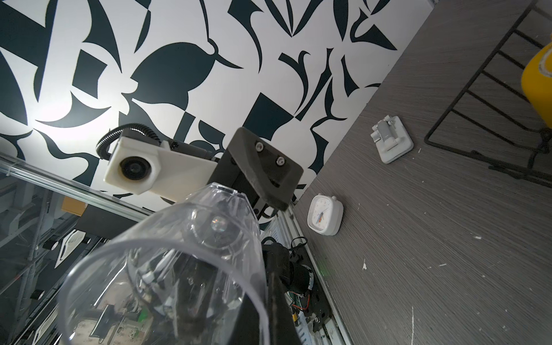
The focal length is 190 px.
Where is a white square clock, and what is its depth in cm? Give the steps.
Pixel: (326, 207)
Edge pixels: (321, 233), (329, 197)
Size in the image = sqrt((329 - 321)^2 + (233 - 197)^2) = 37 px
Actual size ≈ 9.0 cm
Distance = focal length * actual size / size in the image = 190 * 9.0 / 37 = 46.2 cm
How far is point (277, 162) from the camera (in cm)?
15.2
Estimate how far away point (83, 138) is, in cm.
57.3
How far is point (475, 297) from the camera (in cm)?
25.0
